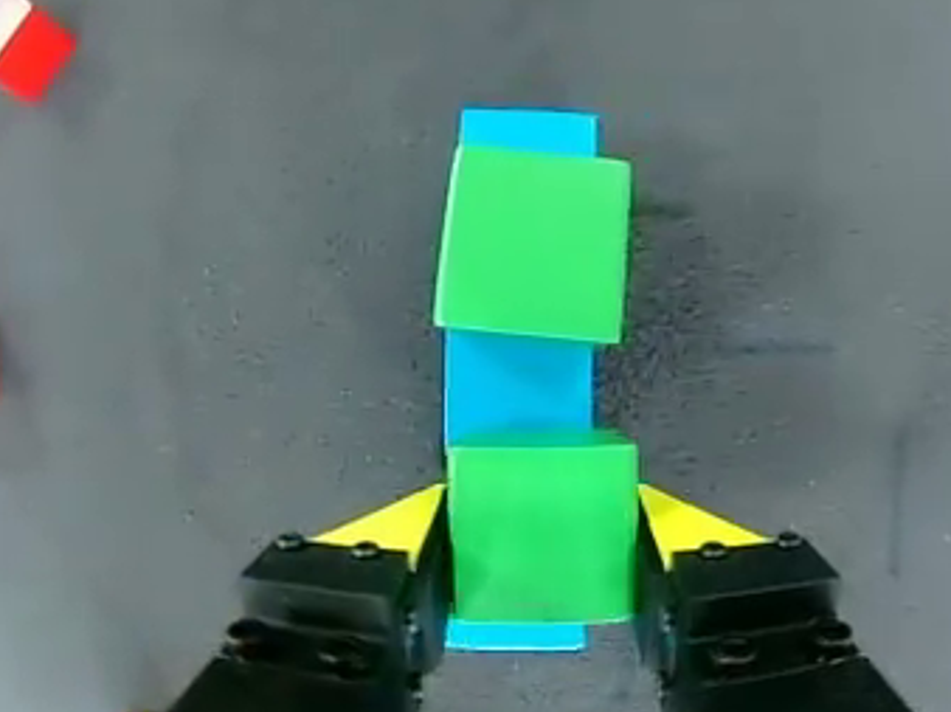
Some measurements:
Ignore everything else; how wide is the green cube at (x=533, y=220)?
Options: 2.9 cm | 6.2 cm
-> 2.9 cm
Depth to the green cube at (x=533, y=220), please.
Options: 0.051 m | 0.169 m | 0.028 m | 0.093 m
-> 0.093 m
